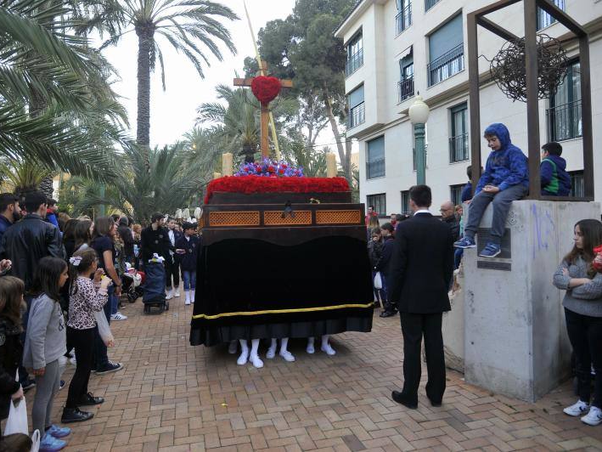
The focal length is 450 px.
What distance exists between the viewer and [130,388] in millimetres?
4836

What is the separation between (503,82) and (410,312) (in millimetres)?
3115

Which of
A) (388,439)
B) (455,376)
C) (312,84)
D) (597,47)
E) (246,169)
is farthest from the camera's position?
(312,84)

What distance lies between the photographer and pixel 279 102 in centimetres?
2556

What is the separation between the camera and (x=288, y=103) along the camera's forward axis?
25834 millimetres

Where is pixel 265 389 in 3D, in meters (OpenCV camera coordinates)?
(-0.38, 1.72, 4.74)

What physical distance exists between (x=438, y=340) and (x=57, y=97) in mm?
5307

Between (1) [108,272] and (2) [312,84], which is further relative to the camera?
(2) [312,84]

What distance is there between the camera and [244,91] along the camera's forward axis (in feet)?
74.5

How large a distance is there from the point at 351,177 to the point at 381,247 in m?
24.4

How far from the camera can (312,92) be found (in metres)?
30.7

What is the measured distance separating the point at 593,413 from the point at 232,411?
3119 mm

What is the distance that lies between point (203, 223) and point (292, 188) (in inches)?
47.1

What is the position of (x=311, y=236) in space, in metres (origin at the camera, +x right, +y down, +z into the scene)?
(0.13, 0.13, 5.64)

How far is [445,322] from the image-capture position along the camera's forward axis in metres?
5.31

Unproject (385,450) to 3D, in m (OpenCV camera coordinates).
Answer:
(0.65, 1.72, 3.48)

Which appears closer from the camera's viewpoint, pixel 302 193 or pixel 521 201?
pixel 521 201

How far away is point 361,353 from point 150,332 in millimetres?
3557

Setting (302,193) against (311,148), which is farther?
(311,148)

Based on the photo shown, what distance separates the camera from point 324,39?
28242 mm

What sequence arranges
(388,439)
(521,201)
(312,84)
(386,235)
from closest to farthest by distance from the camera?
1. (388,439)
2. (521,201)
3. (386,235)
4. (312,84)

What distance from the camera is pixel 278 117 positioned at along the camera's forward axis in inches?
1135

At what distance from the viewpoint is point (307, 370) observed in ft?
17.6
